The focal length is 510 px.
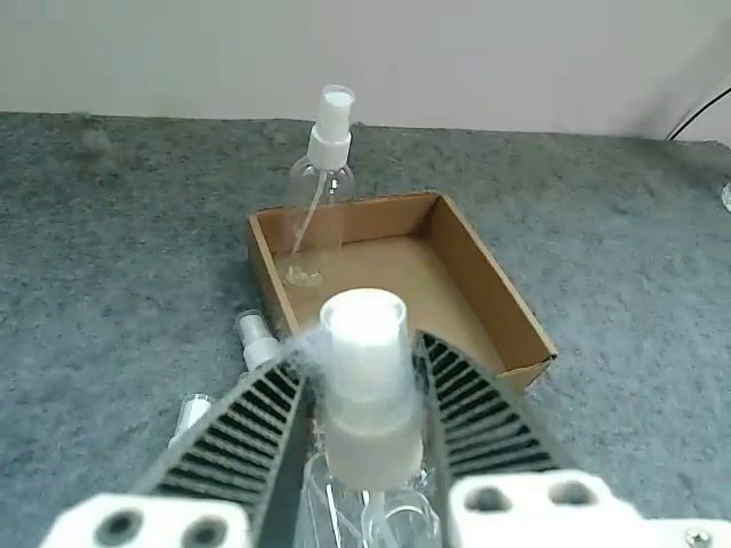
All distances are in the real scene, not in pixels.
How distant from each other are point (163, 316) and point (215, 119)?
0.218 metres

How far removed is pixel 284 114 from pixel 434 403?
0.419 m

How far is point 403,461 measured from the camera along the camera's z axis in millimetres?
120

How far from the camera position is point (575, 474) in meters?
0.080

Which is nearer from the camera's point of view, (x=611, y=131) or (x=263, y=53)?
(x=263, y=53)

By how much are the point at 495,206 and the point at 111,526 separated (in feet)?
1.421

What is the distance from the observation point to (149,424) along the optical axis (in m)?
0.270

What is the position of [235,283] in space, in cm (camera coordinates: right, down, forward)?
(-8.5, 0.7, 34.3)

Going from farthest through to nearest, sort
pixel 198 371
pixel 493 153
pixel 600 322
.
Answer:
pixel 493 153, pixel 600 322, pixel 198 371

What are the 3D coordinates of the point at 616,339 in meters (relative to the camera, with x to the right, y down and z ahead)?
(0.188, 0.049, 0.387)

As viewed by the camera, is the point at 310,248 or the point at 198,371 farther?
the point at 310,248

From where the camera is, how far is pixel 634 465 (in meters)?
0.319

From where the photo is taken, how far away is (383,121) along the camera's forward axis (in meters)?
0.512

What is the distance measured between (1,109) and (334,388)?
0.426 metres

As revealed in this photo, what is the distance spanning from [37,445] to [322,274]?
188mm

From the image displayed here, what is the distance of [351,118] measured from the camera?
0.499 m

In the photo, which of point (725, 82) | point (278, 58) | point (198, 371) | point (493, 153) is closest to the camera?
point (198, 371)

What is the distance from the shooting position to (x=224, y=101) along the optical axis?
17.68 inches

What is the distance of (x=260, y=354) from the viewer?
289 mm

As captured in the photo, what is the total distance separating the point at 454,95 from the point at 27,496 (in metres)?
0.462

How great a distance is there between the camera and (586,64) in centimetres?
52.8

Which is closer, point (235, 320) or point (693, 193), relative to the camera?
point (235, 320)

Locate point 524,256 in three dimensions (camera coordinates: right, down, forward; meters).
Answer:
(0.133, -0.015, 0.428)
